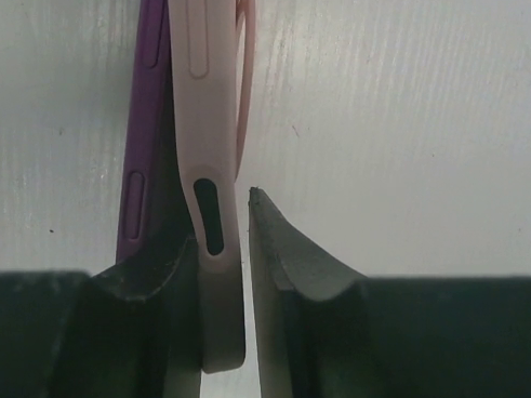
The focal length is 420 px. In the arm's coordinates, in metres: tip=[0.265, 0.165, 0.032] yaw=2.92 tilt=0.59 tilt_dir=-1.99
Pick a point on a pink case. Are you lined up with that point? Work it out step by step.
Pink case: at (201, 68)
Where the gripper would land: (228, 199)
Offset right in the picture ≈ -0.010 m
Offset up in the picture ≈ 0.051 m
Picture right, in the arm's axes = (cos(yaw), sin(yaw)) = (cos(2.92), sin(2.92)) = (-0.976, 0.220)
Picture up, in the arm's axes = (-sin(yaw), cos(yaw)) = (-0.220, -0.976)
Move = offset right · picture right + offset up · picture up = -0.010 · (-0.976, 0.220) + 0.051 · (-0.220, -0.976) = (-0.001, -0.052) m
Goal = tip + move = (0.265, 0.165) + (-0.001, -0.052) = (0.264, 0.113) m
Distance to move = √((-0.001)² + (-0.052)²) = 0.052 m
Lined up (within 0.02 m)? 0.052 ≥ 0.02, so no
